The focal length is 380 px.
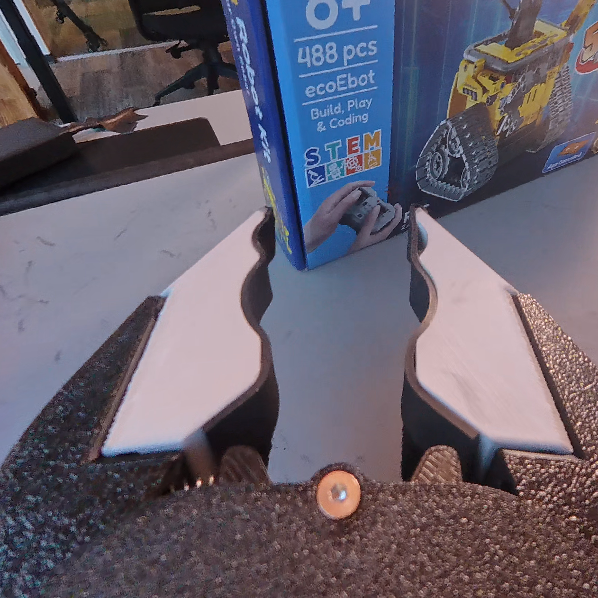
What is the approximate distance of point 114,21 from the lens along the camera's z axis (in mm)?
3621

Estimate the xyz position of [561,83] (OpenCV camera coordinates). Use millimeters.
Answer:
(181, -148, 223)

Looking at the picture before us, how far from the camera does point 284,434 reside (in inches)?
7.61

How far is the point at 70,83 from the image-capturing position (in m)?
2.67

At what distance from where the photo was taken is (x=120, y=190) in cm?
35.9

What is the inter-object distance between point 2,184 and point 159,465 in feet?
1.36

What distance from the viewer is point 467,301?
8.8 cm

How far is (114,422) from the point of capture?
7.3cm

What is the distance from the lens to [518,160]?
0.26 m

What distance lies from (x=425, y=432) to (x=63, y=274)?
0.29 meters

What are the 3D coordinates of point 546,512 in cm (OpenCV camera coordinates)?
(3.5, 3.0, 5.3)

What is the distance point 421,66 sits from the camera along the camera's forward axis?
0.18 metres

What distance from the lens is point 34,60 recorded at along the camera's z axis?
1.58 m

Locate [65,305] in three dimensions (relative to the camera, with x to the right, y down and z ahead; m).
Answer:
(-0.146, 0.001, 0.271)

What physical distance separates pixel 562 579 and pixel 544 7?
10.35 inches

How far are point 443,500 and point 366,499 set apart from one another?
0.034 feet
